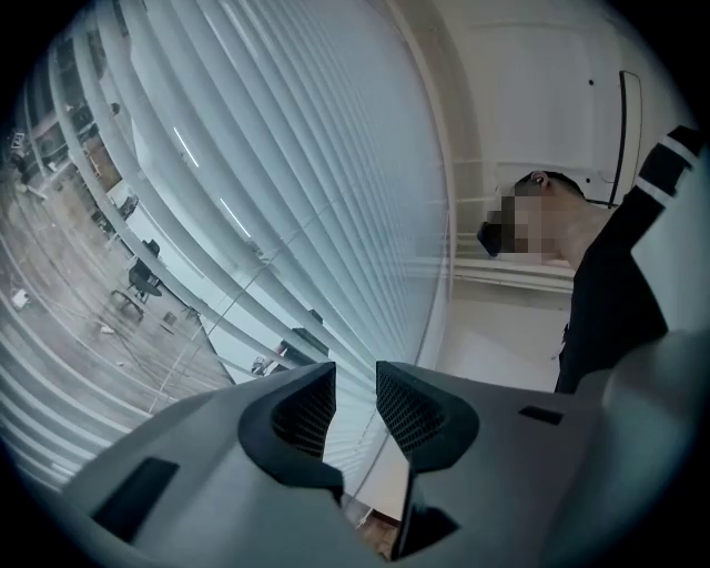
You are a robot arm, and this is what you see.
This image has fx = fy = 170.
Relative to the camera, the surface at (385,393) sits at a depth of 9.0 centimetres.
